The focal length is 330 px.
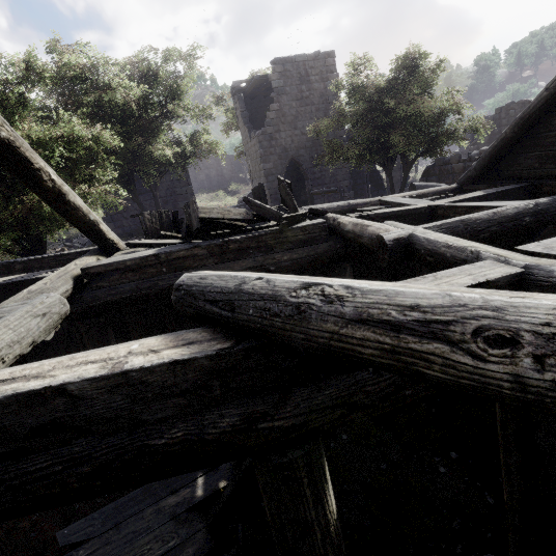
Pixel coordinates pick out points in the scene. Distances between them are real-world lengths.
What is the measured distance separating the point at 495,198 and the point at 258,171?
18619 mm

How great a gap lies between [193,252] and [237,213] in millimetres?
1087

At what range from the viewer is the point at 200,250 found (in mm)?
5909

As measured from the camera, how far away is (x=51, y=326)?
3.91 metres

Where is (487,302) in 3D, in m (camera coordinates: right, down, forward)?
(0.79, 0.09, 1.22)

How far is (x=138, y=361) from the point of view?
2.13m

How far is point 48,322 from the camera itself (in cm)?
383

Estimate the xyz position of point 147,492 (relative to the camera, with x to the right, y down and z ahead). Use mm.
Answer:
(-2133, 3523, 5544)

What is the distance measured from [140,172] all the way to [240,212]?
31.7ft

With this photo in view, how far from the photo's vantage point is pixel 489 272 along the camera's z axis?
2.56 metres

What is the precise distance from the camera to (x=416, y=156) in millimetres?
16131

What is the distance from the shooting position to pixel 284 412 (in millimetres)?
2225

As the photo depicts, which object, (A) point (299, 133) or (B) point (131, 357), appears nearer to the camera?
(B) point (131, 357)

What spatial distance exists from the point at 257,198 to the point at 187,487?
6.43 meters

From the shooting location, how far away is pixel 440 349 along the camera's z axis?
1.24 metres

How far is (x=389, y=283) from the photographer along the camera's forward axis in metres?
1.61

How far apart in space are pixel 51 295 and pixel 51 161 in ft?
23.9

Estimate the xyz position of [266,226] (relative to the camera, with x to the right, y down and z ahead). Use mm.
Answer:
(-248, -1125, 7273)

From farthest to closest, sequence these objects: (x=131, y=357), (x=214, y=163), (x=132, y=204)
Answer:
(x=214, y=163), (x=132, y=204), (x=131, y=357)

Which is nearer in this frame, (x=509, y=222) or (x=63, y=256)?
(x=509, y=222)

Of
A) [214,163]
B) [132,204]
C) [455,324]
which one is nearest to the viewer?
[455,324]

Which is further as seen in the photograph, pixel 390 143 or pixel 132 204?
pixel 132 204

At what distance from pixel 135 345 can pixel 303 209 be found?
22.0ft
